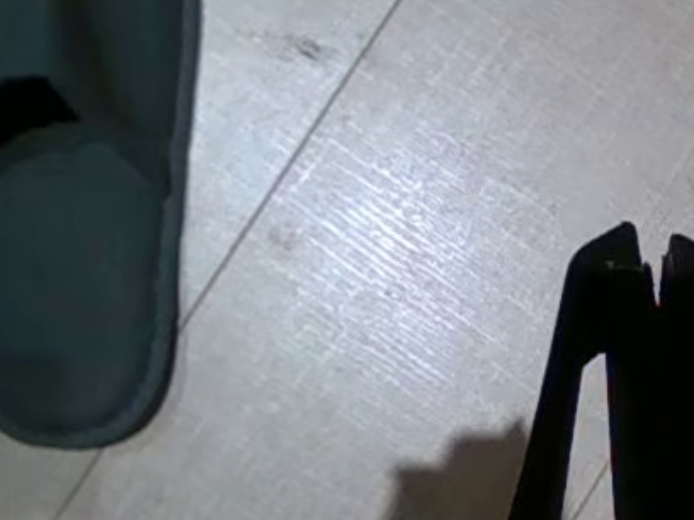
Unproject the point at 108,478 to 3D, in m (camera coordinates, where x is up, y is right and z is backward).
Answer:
(-0.098, -0.103, -0.514)

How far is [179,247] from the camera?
517 millimetres

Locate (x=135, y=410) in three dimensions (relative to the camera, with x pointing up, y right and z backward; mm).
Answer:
(-64, -87, -491)

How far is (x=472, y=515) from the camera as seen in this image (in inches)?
19.63

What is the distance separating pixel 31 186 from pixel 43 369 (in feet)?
0.259

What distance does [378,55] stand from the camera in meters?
0.515

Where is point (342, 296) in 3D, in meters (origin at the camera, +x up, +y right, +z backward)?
(-0.017, 0.000, -0.510)

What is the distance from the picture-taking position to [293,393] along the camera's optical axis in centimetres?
50.9

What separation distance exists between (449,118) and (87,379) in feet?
0.639

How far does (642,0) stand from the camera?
0.506 metres

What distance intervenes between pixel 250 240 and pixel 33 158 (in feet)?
0.316

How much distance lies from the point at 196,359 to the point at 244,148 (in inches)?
3.83

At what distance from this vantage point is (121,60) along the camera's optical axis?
0.509 metres

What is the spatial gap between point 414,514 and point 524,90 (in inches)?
7.93

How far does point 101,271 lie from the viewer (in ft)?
1.645

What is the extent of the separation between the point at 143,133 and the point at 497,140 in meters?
0.156

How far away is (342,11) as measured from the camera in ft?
1.699

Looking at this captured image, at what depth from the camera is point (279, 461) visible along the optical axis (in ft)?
1.665
